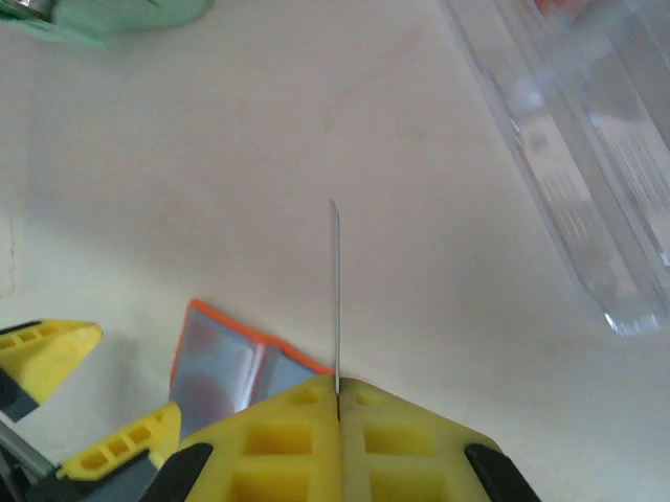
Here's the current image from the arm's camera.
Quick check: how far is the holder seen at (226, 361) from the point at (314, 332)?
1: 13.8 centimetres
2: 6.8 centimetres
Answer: 2
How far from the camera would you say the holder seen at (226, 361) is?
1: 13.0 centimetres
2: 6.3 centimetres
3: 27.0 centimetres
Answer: 3
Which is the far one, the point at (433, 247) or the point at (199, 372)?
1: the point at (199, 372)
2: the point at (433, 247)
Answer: 1
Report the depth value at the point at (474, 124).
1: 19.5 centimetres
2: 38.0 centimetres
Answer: 1
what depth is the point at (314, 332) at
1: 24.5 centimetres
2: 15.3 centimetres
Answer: 1
